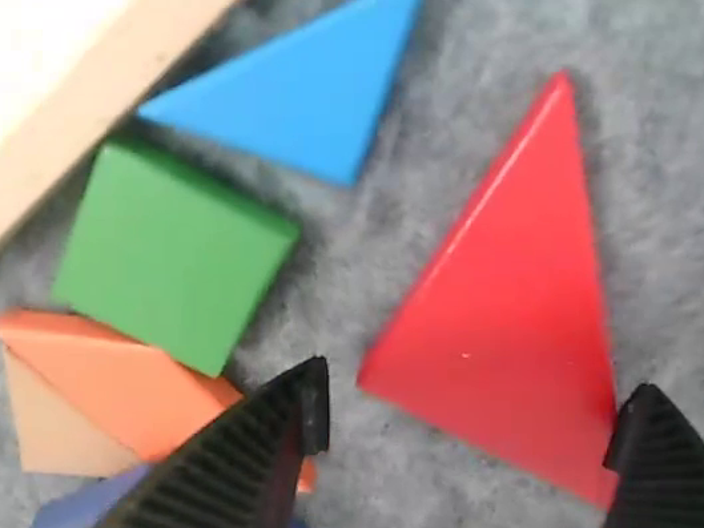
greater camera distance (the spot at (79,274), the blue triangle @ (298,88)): The spot at (79,274).
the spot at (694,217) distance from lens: 0.112 m.
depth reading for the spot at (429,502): 0.148 m.
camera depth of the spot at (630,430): 0.102 m.
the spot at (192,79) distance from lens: 0.104 m.
